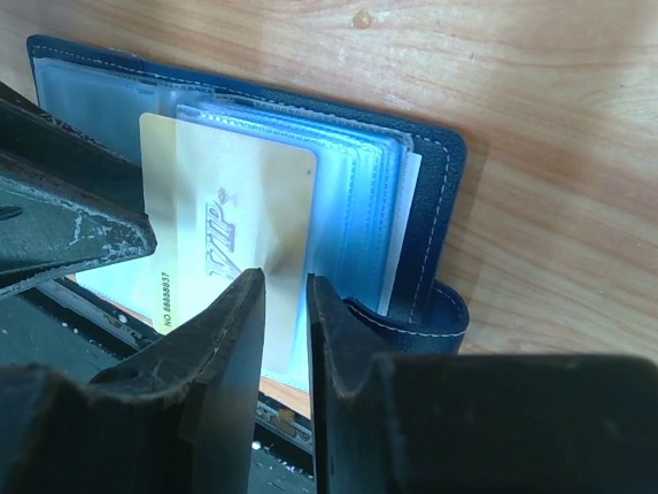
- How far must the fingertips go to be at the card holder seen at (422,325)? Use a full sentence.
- The card holder seen at (422,325) lies roughly 4.3 cm from the fingertips.
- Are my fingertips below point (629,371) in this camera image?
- No.
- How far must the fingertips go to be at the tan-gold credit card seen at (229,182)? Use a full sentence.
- The tan-gold credit card seen at (229,182) lies roughly 3.4 cm from the fingertips.
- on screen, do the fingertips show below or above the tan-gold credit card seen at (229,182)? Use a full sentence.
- The fingertips appear below the tan-gold credit card seen at (229,182) in the photo.
